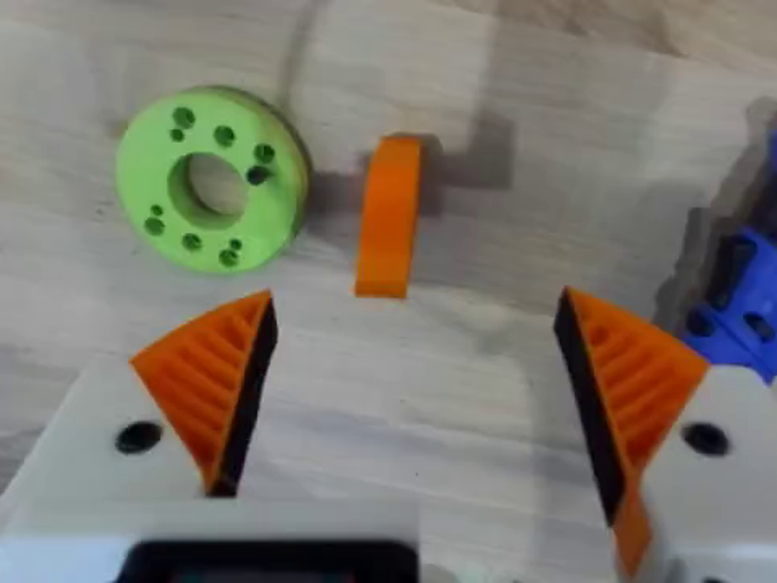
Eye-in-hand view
The span of the wedge near [392, 211] from edge to edge is 2.1 centimetres.
The wedge near [392, 211] is at a depth of 23.0 centimetres.
